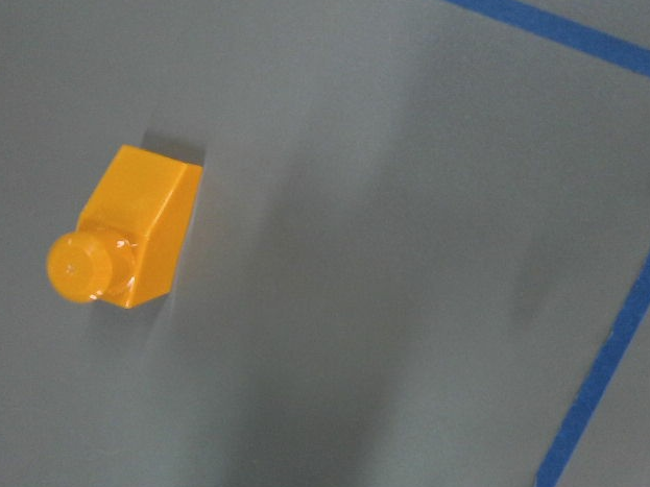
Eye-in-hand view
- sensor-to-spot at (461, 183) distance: 8 inches
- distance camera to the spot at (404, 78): 8 inches
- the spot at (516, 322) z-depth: 8 inches
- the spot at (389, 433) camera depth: 9 inches
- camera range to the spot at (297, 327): 9 inches
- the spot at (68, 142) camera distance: 9 inches
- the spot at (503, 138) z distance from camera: 8 inches
